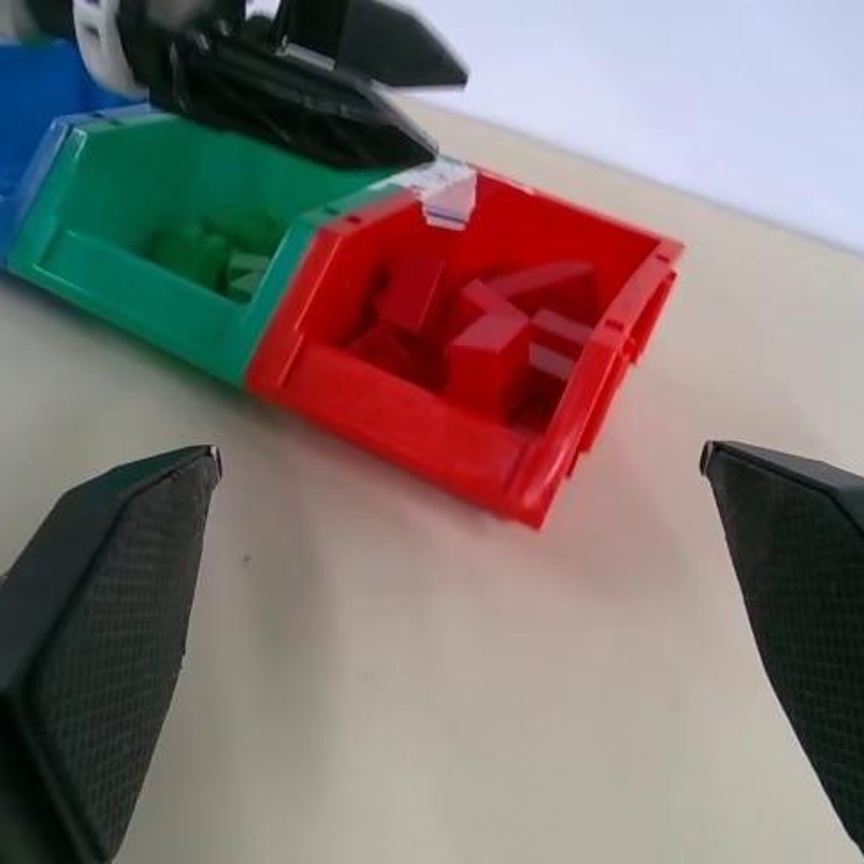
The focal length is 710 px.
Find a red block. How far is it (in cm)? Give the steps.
Pixel: (485, 355)
Edges: (481, 413), (491, 316)
Apparent size = sqrt((491 - 481)**2 + (413 - 316)**2) = 98 px
Actual size ~ 3.9 cm
Distance = focal length * actual size / apparent size = 710 * 3.9 / 98 = 28.3 cm
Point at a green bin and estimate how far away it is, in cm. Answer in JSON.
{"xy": [98, 198], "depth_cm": 30.8}
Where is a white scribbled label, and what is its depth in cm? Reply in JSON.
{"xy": [441, 184], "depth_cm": 33.4}
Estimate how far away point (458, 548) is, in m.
0.247
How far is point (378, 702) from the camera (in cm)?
19.6
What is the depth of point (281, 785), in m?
0.173
